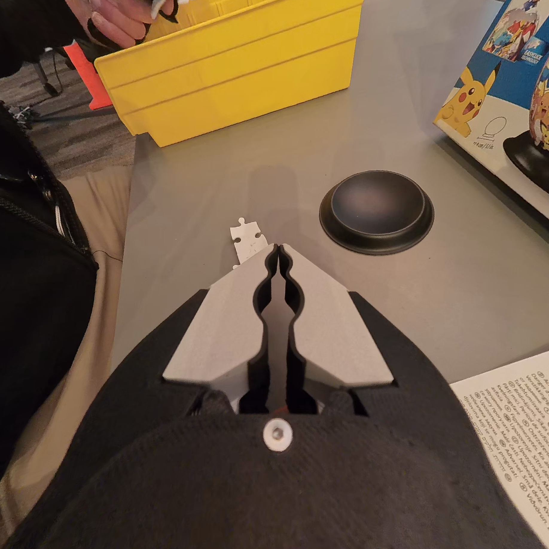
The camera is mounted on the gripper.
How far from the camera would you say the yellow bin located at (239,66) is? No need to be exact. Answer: 26 cm.
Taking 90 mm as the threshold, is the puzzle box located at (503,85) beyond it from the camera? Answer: Yes.
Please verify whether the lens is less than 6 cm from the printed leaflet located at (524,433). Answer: No.
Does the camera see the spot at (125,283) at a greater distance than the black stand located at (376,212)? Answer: Yes.
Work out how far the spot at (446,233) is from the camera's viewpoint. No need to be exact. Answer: 18 cm.
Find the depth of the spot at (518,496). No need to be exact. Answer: 11 cm.
